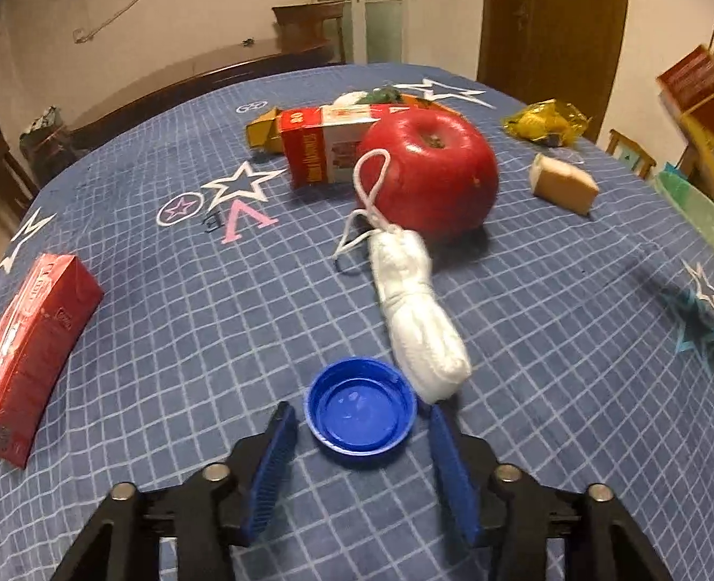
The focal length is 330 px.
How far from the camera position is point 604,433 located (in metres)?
0.11

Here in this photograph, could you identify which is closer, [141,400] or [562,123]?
[141,400]

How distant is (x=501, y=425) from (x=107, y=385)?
0.625ft

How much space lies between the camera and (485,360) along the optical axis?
0.14 m

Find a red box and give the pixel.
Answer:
(25, 356)

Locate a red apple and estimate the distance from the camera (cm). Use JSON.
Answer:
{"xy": [427, 174], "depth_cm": 15.2}

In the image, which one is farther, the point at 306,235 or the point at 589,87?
the point at 589,87

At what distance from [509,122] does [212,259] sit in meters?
0.35

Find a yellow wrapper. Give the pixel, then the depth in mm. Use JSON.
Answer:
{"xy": [545, 120], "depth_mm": 285}

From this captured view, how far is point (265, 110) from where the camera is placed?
0.37 m

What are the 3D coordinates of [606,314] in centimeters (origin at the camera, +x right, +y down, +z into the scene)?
(14.6, 1.0, 15.2)

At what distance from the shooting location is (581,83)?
114.1cm

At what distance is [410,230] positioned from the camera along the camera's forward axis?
0.530 ft

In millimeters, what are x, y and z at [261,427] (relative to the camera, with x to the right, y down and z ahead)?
(-38, 54, 119)

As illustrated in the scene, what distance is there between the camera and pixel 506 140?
30.4 centimetres

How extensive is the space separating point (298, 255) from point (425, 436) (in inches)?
4.62

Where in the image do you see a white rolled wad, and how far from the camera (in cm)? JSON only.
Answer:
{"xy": [417, 313], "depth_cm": 13.0}

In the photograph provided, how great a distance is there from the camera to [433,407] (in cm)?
11.3

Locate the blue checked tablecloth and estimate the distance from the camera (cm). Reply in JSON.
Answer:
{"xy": [202, 335], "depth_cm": 15.0}

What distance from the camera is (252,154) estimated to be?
0.915 ft

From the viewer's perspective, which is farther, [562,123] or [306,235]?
[562,123]

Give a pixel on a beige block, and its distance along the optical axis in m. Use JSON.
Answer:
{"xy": [564, 184], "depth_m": 0.216}

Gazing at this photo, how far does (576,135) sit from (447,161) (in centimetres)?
28.9
